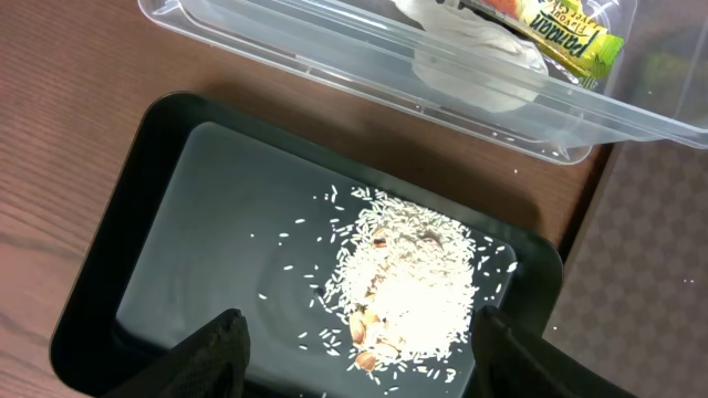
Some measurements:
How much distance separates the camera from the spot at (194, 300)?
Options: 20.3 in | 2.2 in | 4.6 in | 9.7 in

9.7 in

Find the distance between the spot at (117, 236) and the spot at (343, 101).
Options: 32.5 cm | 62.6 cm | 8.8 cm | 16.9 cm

16.9 cm

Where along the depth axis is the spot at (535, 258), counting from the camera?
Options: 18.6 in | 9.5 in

9.5 in

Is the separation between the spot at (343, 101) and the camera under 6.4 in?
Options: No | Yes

No

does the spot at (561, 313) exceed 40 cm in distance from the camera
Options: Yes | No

No

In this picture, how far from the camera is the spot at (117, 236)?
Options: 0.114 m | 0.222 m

0.222 m

